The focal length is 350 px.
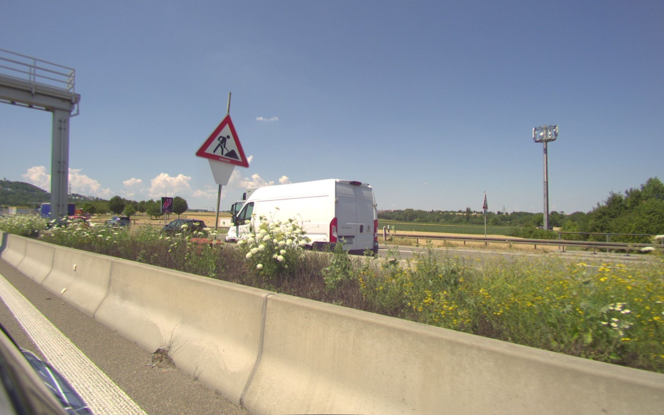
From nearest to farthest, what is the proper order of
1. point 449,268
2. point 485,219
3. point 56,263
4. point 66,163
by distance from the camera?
point 56,263 < point 449,268 < point 66,163 < point 485,219

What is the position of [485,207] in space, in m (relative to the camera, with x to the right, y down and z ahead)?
(9.94, 0.07, 21.61)

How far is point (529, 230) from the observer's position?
7393 centimetres

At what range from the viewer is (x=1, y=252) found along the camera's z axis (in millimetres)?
12192

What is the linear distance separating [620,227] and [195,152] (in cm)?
3559

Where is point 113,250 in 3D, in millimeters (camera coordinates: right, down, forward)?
(-4395, 889, 7100)

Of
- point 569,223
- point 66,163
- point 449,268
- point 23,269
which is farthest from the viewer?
point 569,223

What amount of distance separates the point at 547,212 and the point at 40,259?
86.7m

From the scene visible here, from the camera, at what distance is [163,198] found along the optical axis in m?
56.7

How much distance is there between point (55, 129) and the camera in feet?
46.1

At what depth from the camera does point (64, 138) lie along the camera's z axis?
14.3 metres

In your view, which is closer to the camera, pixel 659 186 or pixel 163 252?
pixel 163 252

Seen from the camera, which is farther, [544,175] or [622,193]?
[544,175]

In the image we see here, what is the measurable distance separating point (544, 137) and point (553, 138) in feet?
5.70

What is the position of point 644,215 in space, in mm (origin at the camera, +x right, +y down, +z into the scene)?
(25590, 699, 27842)

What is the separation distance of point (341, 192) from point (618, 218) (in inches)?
1472

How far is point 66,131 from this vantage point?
47.1ft

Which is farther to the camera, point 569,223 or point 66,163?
point 569,223

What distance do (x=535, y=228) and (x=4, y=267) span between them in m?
83.9

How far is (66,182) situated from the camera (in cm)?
1436

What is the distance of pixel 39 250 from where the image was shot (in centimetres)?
829

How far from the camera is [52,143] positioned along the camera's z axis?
14.1 meters

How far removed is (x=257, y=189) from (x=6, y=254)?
1239 centimetres
